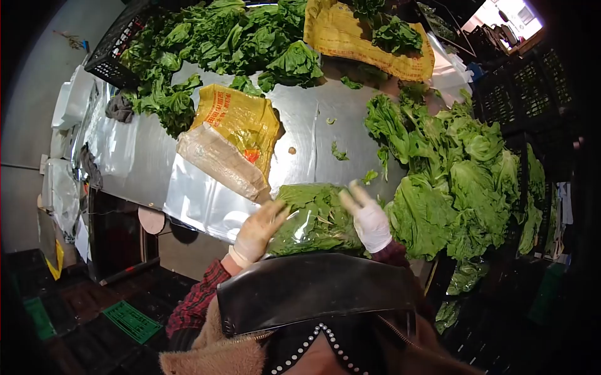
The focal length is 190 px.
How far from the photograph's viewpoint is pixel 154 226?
1.027 m

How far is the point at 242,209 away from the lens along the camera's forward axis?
2.031 ft

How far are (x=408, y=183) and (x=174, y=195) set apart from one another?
31.45 inches

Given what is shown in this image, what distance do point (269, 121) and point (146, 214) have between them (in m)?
1.084

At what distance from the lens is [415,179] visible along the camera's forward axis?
1.570 ft

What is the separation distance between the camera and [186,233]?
57.85 inches

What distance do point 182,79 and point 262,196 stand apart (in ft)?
2.137

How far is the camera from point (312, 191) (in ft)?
1.549

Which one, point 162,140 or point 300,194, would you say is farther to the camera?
point 162,140

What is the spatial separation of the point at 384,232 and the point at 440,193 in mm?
271

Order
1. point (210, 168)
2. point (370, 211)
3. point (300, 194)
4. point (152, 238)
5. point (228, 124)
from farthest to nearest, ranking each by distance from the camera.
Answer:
point (152, 238)
point (228, 124)
point (210, 168)
point (300, 194)
point (370, 211)

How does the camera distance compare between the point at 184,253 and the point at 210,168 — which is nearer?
the point at 210,168

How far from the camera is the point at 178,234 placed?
1476 millimetres

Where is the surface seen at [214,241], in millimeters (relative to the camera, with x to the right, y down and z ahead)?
(-627, 437, 1406)

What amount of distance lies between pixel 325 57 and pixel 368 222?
0.657 metres

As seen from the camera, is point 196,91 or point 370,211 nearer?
point 370,211

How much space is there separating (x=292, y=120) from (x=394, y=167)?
1.295 ft

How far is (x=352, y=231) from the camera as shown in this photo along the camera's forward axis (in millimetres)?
419

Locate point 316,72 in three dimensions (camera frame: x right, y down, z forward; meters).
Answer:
(0.085, -0.406, 0.590)

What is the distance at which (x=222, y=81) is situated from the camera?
662mm

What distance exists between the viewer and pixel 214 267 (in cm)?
37.6

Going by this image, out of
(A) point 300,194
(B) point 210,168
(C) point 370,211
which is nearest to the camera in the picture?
(C) point 370,211

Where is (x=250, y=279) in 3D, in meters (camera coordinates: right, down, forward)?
(-0.059, 0.128, 0.239)
